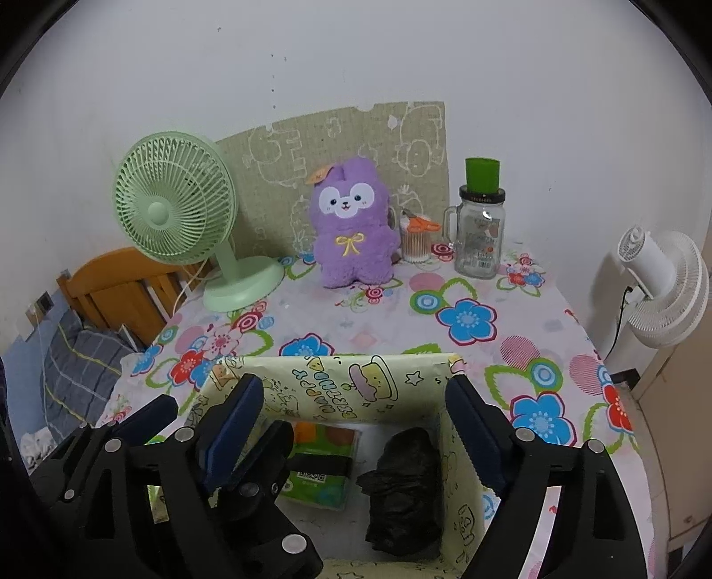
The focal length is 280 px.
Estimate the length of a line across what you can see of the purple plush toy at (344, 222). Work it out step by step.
Real size ≈ 12.1 cm
Edge pixels: (313, 225), (387, 218)
Apparent size = √((387 - 313)² + (225 - 218)²) = 74 px
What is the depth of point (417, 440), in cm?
19.0
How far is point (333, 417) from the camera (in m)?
0.229
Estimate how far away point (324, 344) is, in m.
0.351
